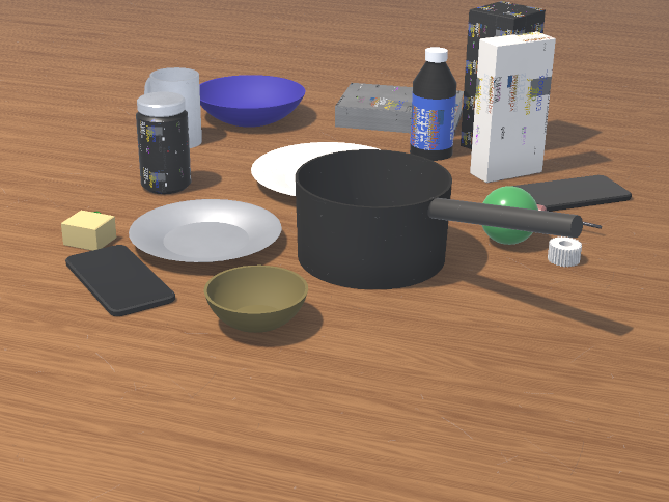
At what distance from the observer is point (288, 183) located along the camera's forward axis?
1.367 meters

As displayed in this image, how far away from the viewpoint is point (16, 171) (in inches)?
55.20

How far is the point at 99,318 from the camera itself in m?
1.051

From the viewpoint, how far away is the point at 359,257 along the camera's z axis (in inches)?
43.15

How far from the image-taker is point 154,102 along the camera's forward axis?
4.256ft

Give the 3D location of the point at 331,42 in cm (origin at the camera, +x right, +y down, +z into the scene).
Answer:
(-0.6, -39.9, 202.4)

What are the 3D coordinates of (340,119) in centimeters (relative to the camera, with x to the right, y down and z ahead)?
(0.9, -19.5, 157.3)

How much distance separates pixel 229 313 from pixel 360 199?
0.994ft

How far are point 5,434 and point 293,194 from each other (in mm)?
523

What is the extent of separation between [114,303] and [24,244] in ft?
0.658

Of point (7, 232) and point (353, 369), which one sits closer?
point (353, 369)

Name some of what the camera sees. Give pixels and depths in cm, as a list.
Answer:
- bowl (250,96): 165.6 cm
- block (88,230): 117.9 cm
- phone (576,192): 133.9 cm
- gear (564,251): 116.0 cm

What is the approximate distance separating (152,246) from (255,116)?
0.411m

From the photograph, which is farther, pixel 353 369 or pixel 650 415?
pixel 353 369

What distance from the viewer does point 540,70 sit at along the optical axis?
53.24 inches

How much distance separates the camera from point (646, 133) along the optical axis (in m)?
1.572

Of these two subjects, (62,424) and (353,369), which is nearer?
(62,424)

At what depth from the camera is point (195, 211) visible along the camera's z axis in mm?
1264
